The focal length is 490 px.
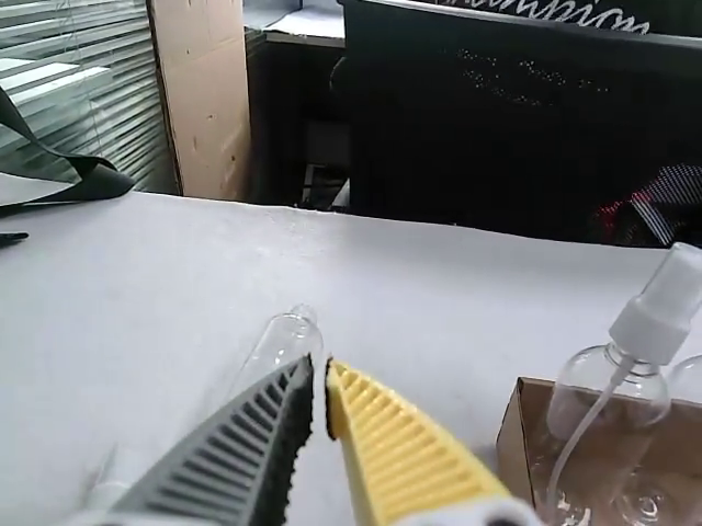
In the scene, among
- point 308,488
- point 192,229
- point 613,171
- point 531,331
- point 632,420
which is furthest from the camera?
point 613,171

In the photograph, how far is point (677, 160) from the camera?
0.53 metres

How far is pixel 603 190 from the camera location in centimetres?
56.6

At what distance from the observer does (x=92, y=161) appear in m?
0.52

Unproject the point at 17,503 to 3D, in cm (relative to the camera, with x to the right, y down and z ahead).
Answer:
(-15.7, 11.2, 23.0)

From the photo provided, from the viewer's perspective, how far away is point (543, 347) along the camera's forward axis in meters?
0.34

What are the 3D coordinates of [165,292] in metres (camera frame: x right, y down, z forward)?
(-0.139, 0.020, 0.366)

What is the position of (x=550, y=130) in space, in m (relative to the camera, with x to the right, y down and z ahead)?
(0.214, -0.145, 0.539)

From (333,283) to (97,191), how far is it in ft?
0.84

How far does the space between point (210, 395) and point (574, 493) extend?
201 millimetres

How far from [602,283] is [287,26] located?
133.2 centimetres

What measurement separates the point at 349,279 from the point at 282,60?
1.30 m

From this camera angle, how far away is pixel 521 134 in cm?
55.1

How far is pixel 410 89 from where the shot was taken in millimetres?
553

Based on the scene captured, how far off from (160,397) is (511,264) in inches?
11.68

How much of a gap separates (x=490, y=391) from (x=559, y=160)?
0.35 meters

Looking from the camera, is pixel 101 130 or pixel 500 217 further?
pixel 101 130

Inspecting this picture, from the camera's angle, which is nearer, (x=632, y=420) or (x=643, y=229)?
(x=632, y=420)

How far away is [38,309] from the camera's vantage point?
341 millimetres

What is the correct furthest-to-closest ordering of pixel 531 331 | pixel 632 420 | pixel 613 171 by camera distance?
1. pixel 613 171
2. pixel 531 331
3. pixel 632 420

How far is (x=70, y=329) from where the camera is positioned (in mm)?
328

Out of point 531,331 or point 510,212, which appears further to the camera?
point 510,212

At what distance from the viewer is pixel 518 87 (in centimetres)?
51.5
